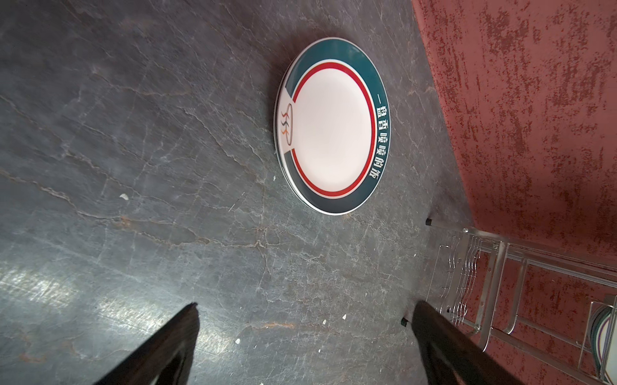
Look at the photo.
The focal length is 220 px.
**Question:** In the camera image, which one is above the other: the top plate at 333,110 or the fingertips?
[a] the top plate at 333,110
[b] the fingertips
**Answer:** [a] the top plate at 333,110

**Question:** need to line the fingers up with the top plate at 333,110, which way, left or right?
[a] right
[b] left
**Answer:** [a] right

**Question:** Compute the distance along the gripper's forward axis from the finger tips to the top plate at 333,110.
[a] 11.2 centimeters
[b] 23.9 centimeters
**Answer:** [b] 23.9 centimeters

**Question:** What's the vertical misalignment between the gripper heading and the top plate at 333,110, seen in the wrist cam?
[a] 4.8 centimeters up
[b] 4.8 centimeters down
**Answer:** [a] 4.8 centimeters up

